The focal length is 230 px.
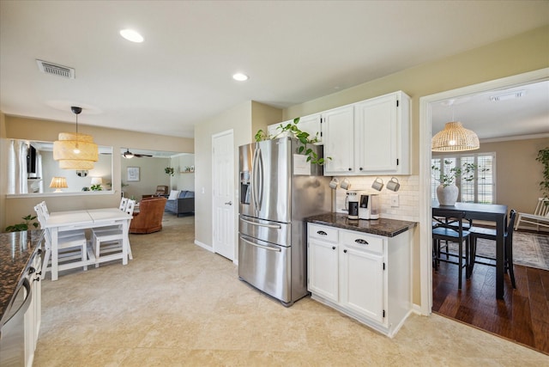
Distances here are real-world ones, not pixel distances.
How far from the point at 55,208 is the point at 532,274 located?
8172mm

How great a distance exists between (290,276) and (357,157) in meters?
1.46

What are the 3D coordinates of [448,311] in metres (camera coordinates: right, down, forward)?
(1.76, 1.30, 2.37)

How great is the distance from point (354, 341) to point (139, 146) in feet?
19.3

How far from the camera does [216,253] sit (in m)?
4.25

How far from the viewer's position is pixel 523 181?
610cm

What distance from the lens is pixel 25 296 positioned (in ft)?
3.95

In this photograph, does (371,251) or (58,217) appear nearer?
(371,251)

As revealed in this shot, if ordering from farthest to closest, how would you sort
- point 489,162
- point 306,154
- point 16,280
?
point 489,162 → point 306,154 → point 16,280

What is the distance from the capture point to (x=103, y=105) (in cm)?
364

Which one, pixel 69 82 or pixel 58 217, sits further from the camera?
pixel 58 217

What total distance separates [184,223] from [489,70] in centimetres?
734

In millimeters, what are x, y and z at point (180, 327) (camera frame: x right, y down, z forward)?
(-864, 1318, 2150)

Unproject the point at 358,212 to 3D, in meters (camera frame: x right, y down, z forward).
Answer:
(0.92, 0.32, 2.55)

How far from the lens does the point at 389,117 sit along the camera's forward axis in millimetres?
2285

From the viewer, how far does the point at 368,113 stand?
2.42 meters

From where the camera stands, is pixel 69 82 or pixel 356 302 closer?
pixel 356 302

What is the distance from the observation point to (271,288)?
8.61 ft

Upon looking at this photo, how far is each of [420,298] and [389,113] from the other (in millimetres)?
1876

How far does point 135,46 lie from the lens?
2.05 m

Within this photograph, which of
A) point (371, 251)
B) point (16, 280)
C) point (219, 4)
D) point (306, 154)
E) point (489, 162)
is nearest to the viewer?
point (16, 280)

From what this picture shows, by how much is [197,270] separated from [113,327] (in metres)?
1.37

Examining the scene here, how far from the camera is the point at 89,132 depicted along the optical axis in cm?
498
